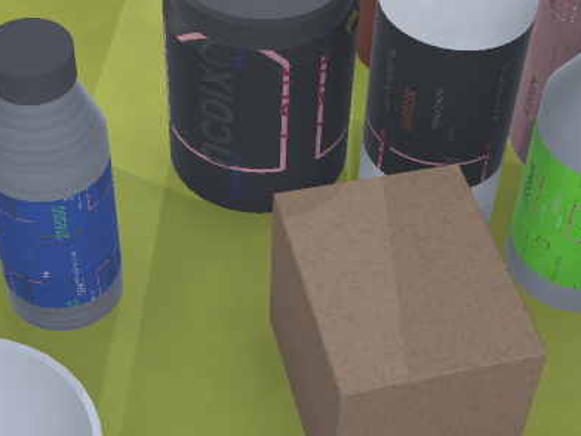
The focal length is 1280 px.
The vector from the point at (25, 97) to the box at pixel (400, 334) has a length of 15 centimeters.
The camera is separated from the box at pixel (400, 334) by 42 centimeters.
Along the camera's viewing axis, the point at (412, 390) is 41 centimeters out.
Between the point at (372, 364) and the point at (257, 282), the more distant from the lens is the point at (257, 282).
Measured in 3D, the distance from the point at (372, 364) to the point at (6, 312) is 18 centimeters.
